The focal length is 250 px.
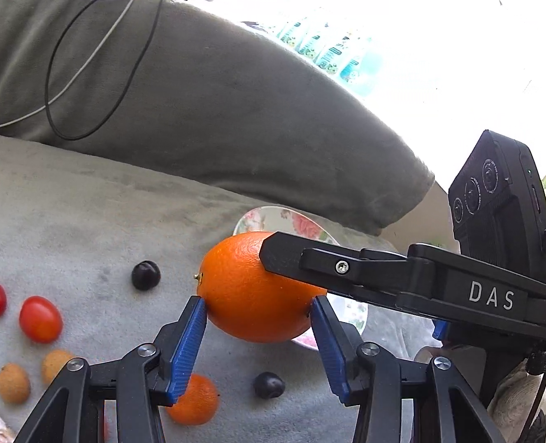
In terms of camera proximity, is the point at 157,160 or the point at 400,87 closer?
the point at 157,160

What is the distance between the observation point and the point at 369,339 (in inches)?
11.17

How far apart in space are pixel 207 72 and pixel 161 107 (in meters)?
0.064

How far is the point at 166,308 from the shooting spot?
0.585 ft

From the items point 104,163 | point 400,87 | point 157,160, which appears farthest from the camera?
point 400,87

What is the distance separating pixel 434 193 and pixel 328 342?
614mm

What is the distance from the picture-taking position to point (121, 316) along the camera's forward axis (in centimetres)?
15.2

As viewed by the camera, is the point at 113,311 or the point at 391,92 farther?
the point at 391,92

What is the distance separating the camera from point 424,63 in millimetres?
1031

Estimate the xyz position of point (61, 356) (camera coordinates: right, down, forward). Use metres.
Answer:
(-0.126, 0.080, 0.094)

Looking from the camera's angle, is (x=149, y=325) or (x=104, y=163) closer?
(x=149, y=325)

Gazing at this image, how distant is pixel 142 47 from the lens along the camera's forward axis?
0.183m

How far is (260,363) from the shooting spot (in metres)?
0.189

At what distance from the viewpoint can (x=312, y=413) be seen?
0.566ft

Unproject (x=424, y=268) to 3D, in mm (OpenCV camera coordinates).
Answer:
(44, 13, 63)

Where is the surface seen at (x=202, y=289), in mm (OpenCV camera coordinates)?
(-34, 33, 117)

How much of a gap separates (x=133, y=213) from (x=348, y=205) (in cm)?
36.4

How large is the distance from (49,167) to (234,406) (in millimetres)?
287

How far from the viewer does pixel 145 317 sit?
164mm

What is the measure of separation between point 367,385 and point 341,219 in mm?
431

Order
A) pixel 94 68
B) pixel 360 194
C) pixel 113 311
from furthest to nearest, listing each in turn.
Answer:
pixel 360 194, pixel 94 68, pixel 113 311

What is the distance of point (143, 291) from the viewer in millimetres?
176

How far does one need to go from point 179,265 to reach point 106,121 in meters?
0.189
